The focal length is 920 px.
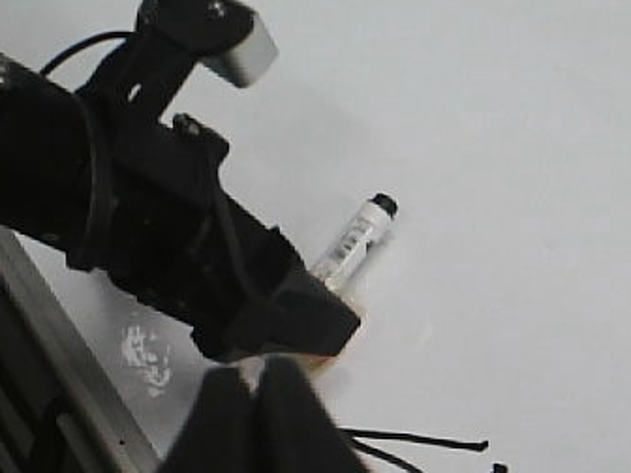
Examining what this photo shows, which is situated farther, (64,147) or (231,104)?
(231,104)

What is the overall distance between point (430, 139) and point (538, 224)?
7.2cm

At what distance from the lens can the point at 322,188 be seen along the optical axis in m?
0.474

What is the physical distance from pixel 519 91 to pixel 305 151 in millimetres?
113

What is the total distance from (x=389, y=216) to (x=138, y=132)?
150mm

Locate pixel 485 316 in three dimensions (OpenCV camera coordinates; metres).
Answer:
(0.075, 0.035, 0.417)

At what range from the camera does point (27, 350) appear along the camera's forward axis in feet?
2.018

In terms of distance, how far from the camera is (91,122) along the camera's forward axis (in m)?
0.320

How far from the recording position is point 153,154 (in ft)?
1.089

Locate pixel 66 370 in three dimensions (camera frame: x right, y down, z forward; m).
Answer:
(-0.127, 0.068, 0.467)

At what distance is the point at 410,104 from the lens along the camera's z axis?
479 millimetres

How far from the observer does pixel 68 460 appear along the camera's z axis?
612 millimetres

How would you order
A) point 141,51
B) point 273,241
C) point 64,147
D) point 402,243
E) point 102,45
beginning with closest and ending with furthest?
point 64,147 < point 141,51 < point 273,241 < point 402,243 < point 102,45

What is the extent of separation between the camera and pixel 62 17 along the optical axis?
0.594 metres

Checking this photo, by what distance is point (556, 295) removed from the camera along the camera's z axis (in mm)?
411

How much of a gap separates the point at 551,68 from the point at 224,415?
39.9 centimetres

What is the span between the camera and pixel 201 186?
343mm

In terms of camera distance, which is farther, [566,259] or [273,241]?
[566,259]

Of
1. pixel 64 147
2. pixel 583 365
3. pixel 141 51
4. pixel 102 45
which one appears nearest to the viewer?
pixel 64 147

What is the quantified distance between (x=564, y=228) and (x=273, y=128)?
165 mm

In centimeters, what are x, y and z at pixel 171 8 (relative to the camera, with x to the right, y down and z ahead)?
(-5.4, -8.5, 33.7)

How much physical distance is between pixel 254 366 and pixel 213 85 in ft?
0.680

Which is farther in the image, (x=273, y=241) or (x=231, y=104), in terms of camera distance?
(x=231, y=104)
